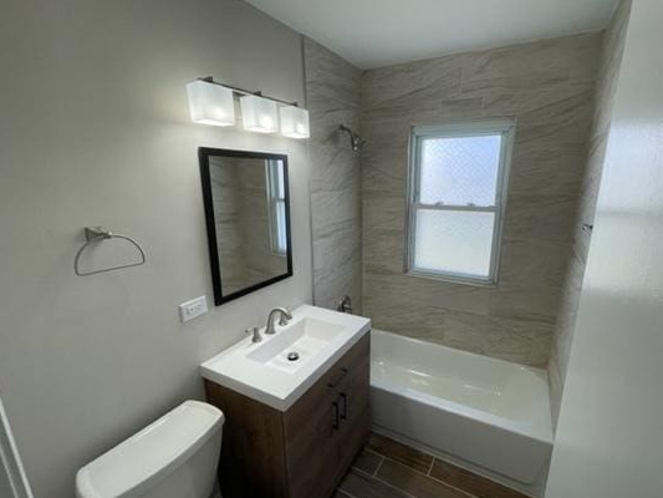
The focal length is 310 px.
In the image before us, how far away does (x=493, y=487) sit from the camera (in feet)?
5.35

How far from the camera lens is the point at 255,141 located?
1.61 meters

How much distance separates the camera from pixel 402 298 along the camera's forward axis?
2.63 metres

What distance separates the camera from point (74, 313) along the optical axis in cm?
103

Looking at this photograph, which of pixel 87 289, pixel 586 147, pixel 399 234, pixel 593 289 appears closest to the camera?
pixel 593 289

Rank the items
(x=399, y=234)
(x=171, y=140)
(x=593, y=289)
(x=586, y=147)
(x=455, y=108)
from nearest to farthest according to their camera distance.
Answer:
(x=593, y=289) < (x=171, y=140) < (x=586, y=147) < (x=455, y=108) < (x=399, y=234)

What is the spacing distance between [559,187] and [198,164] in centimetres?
210

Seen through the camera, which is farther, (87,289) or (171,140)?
(171,140)

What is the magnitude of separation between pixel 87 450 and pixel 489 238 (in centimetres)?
245

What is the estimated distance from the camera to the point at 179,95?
1265mm

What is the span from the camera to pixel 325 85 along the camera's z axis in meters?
2.05

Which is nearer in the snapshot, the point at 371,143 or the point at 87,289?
the point at 87,289

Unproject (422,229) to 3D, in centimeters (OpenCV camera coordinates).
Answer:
(77, -16, 252)

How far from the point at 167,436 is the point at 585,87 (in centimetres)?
272

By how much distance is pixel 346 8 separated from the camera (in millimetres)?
1569

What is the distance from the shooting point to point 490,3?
1.49 m

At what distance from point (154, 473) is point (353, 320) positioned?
1.11 m

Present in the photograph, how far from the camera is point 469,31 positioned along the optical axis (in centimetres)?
176

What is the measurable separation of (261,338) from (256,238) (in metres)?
0.53

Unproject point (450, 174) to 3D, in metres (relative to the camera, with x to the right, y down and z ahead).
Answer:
(0.94, -0.57, 2.33)

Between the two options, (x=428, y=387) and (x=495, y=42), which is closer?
(x=495, y=42)

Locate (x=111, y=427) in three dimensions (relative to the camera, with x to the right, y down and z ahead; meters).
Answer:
(-0.78, 0.64, 1.14)

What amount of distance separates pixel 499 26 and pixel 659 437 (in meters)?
2.09
